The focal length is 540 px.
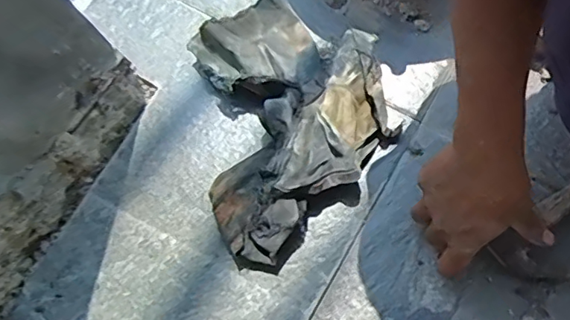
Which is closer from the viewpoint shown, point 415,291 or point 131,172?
point 415,291

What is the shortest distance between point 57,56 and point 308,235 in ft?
0.885

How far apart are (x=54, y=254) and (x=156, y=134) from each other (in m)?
0.152

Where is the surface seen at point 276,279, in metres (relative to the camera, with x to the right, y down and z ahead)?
(-0.006, 0.116, 0.530)

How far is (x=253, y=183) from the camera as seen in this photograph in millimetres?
537

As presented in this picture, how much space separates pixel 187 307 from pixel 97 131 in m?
0.197

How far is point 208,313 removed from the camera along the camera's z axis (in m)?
0.532

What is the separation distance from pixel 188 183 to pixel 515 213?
1.068 feet

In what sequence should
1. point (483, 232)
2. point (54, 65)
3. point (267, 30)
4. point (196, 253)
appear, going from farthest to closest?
1. point (267, 30)
2. point (196, 253)
3. point (54, 65)
4. point (483, 232)

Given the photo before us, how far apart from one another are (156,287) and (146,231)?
57mm

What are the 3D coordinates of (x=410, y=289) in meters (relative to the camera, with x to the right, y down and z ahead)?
(0.122, 0.126, 0.506)

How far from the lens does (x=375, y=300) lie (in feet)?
1.664

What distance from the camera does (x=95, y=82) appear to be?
53.5cm

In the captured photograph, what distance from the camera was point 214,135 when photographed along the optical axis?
587mm

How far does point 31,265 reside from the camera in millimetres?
579

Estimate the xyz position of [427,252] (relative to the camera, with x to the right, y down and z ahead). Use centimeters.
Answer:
(14.1, 9.2, 51.5)

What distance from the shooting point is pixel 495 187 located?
15.51 inches

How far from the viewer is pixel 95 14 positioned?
66.1 centimetres

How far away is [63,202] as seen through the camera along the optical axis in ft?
1.898

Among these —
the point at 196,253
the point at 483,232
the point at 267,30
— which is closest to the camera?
the point at 483,232

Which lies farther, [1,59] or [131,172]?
[131,172]

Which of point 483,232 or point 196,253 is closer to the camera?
point 483,232

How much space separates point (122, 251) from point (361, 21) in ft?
1.149
